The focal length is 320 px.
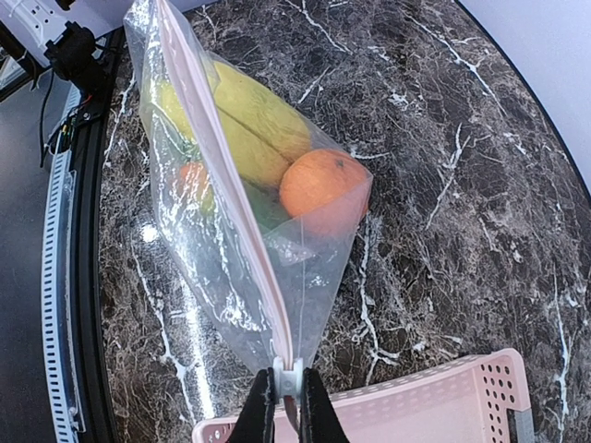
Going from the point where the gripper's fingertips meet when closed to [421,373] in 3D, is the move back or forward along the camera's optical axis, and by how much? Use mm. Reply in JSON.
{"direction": "forward", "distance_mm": 178}

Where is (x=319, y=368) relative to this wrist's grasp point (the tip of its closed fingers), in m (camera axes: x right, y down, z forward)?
(0.035, 0.102, 0.214)

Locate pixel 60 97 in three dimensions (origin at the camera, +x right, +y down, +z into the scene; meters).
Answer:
(-0.496, -0.274, 0.534)

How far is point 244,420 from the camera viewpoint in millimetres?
65

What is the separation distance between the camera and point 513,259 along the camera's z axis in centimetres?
31.0

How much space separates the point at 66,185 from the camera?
1.437 feet

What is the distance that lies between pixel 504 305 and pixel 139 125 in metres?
0.57

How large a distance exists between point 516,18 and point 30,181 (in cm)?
93.1

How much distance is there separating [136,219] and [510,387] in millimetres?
473

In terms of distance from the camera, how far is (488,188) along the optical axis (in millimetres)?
343

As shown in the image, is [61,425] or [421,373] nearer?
[421,373]

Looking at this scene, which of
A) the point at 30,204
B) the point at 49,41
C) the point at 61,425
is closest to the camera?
the point at 61,425

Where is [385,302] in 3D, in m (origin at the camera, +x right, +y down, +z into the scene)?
(0.106, 0.086, 0.321)

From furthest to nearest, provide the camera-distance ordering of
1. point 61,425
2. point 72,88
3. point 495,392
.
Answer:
point 72,88
point 61,425
point 495,392

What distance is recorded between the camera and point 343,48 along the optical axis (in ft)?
1.48

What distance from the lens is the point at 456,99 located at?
393 millimetres

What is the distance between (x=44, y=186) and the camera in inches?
17.66

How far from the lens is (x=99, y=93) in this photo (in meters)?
0.50

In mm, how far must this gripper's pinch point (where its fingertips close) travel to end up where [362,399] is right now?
167

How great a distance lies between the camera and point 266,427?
66mm

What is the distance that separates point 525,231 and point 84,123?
713mm

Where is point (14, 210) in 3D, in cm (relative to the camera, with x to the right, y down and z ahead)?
(-51.7, -2.1, 44.6)

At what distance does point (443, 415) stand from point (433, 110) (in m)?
0.39

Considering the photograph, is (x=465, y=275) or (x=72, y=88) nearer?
(x=465, y=275)

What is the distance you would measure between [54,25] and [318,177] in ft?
1.66

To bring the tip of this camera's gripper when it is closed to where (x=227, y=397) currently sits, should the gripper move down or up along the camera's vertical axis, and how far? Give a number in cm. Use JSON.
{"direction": "down", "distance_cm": 14.1}

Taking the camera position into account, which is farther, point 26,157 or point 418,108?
point 26,157
